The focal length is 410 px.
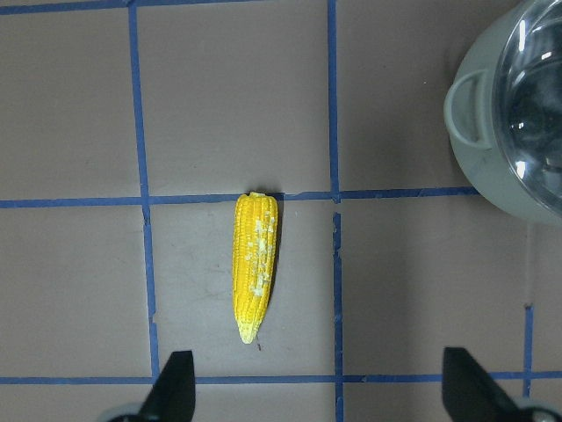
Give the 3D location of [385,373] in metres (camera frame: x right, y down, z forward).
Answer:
(0.131, 0.206, 0.523)

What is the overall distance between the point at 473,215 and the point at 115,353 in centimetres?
48.9

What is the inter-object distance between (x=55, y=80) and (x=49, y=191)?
5.38 inches

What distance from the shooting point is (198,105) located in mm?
496

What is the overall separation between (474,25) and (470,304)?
336 mm

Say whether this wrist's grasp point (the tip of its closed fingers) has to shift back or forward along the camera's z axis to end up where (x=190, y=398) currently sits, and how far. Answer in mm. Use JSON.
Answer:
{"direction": "back", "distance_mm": 19}

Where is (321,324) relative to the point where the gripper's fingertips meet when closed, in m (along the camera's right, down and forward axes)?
(0.037, 0.086, 0.359)

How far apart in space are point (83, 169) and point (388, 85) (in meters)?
0.39

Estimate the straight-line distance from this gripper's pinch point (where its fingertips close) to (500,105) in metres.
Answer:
0.32

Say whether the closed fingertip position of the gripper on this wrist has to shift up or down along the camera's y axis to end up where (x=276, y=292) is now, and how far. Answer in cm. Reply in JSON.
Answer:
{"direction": "down", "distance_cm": 4.4}

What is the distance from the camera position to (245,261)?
0.47 m

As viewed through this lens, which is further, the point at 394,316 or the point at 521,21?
the point at 394,316

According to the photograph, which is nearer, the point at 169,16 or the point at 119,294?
the point at 169,16

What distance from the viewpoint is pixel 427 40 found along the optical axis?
480 millimetres

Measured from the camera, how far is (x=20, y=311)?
53.0 cm

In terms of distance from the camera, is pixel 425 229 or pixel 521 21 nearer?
pixel 521 21

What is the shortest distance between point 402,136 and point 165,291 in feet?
1.16

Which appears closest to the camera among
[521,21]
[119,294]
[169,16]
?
[521,21]

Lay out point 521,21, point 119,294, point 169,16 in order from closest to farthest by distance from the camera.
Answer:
point 521,21 < point 169,16 < point 119,294

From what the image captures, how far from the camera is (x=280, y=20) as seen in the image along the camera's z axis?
48.3 centimetres

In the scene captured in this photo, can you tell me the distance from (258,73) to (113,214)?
0.824 feet

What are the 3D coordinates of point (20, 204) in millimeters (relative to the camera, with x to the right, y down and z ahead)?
(-333, -10, 515)

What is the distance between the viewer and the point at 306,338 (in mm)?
522

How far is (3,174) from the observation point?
51.2 cm

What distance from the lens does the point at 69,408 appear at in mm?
542

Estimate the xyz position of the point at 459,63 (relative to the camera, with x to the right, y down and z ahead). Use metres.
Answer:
(0.209, -0.176, 0.482)

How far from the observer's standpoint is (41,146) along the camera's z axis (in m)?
0.51
